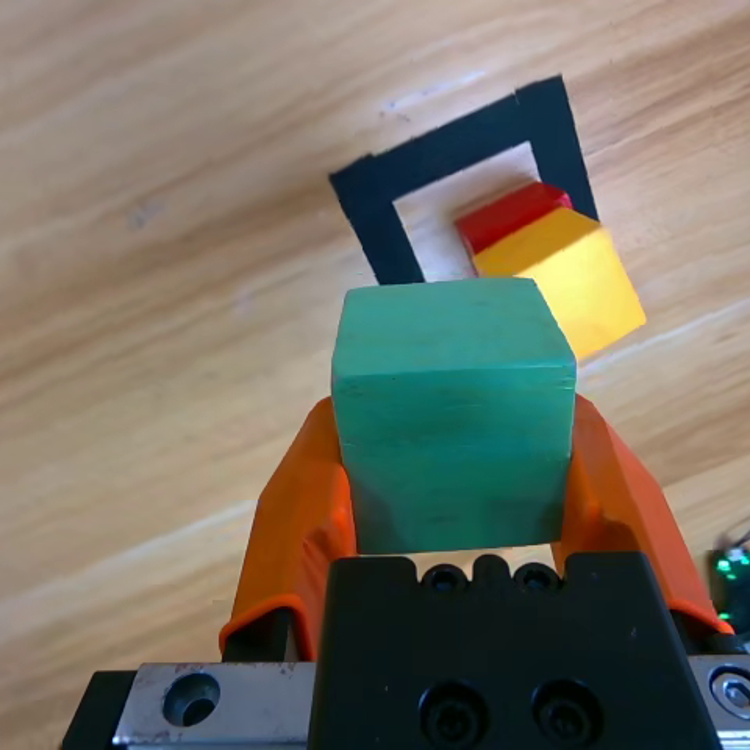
width across the green cube (cm): 3.9
the green cube observed depth (cm): 10.2
